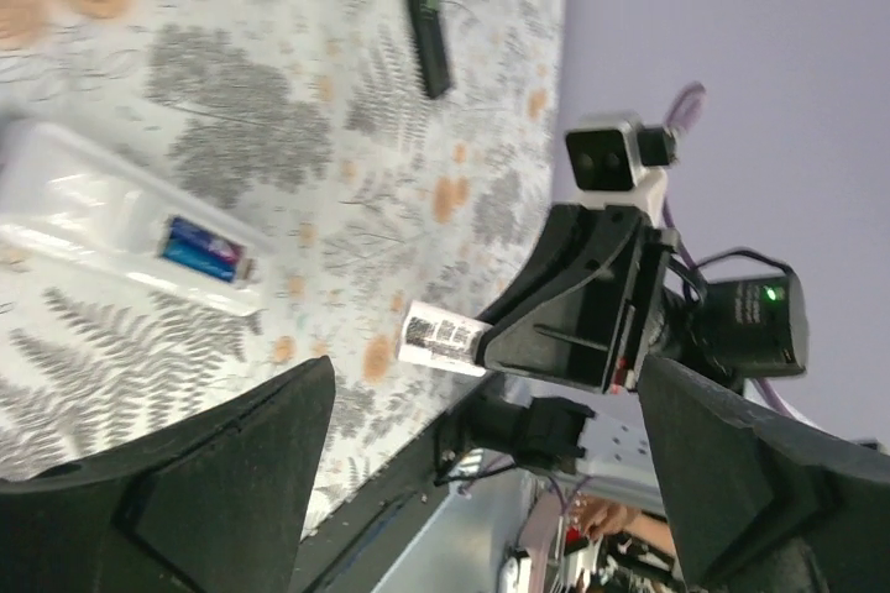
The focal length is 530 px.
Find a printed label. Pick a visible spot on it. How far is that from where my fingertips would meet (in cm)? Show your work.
Where the fingertips would meet: pixel (489, 369), depth ≈ 14.9 cm
Printed label: pixel (444, 337), depth ≈ 21.6 cm
Forward = object depth − fingertip depth = 21.6 − 14.9 = 6.7 cm
Right of the fingertips ≈ -1.9 cm
Down from the fingertips ≈ -0.4 cm
Distance = √(forward² + right² + down²) = √(6.7² + (-1.9)² + (-0.4)²) = 7.0 cm
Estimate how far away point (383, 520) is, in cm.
50.7
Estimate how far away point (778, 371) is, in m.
0.325
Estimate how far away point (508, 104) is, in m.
0.645
